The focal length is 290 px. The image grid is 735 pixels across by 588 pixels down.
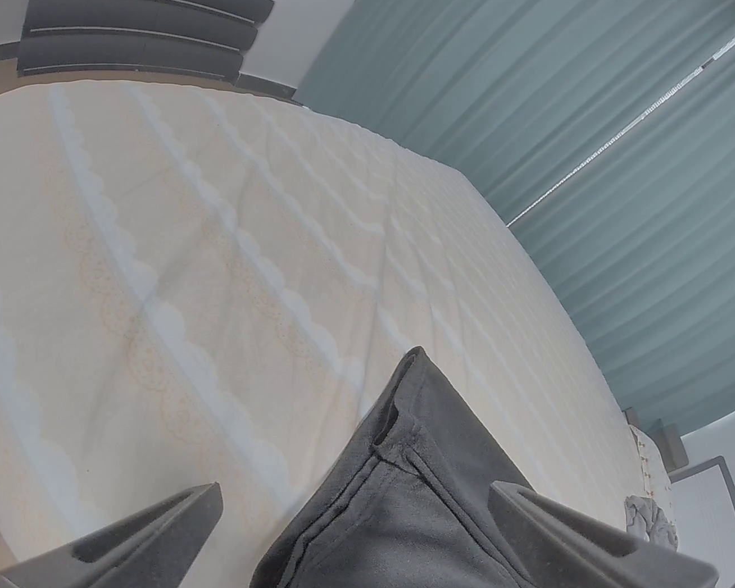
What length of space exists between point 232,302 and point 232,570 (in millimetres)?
130

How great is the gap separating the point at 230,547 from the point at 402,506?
0.093 meters

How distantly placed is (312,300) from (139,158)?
16.3cm

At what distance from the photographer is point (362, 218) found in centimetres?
31.2

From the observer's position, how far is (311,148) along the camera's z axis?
35.1cm

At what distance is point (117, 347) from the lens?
0.099 meters

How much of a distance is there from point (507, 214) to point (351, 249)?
4.766 feet

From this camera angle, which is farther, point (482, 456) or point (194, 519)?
point (482, 456)

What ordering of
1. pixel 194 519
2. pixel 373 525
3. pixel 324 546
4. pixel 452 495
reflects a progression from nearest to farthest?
pixel 194 519, pixel 324 546, pixel 373 525, pixel 452 495

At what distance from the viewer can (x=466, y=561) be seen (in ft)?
0.424

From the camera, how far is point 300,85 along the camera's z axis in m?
1.864

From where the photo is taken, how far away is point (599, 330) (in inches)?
52.00

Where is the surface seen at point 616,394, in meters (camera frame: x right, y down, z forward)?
(1.473, 0.515, 1.323)

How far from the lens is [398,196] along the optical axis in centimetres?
44.3

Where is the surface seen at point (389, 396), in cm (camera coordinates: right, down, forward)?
(1.4, 6.6, 17.9)

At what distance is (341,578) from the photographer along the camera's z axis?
3.47 inches

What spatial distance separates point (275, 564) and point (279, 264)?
171 mm

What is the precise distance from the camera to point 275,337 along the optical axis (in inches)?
6.13

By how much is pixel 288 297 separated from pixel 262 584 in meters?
0.153

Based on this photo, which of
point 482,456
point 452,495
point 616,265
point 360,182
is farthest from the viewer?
point 616,265

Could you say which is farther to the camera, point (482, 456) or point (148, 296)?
point (482, 456)

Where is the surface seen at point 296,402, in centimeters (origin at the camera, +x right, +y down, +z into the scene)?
(-3.7, 5.5, 13.9)
